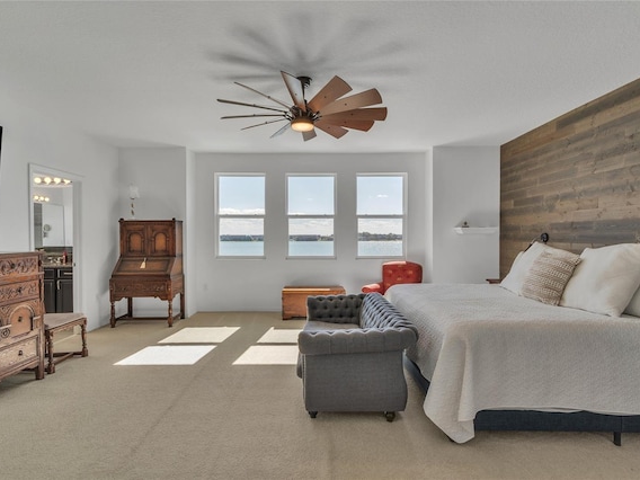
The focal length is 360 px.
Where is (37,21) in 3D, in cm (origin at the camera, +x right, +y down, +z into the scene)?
(-183, -141, 229)

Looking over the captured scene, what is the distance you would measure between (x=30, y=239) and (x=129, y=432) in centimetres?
264

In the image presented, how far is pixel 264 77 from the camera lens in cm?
311

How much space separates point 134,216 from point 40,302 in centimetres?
264

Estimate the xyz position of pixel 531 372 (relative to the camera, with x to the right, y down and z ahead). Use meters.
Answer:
(1.33, 0.83, 2.26)

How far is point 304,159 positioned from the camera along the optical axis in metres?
6.07

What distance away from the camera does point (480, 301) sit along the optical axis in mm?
3058

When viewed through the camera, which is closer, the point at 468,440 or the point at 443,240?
the point at 468,440

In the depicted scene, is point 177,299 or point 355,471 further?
point 177,299

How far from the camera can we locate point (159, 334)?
15.6ft

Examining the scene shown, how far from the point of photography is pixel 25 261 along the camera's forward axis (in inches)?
123

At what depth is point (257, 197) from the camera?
6.17 m

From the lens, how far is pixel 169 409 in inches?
106

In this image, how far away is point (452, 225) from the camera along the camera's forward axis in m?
5.76

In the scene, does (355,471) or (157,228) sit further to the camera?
(157,228)

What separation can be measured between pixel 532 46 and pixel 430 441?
2.87 m

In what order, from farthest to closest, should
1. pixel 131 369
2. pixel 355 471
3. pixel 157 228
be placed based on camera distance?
pixel 157 228 → pixel 131 369 → pixel 355 471

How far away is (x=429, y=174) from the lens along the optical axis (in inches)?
231

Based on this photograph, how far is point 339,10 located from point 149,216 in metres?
4.66

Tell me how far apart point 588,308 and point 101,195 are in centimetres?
598

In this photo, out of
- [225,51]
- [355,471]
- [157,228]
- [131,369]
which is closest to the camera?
[355,471]

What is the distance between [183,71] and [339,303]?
8.40 feet

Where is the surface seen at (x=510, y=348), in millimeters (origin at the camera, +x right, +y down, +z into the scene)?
(1204, 685, 2260)
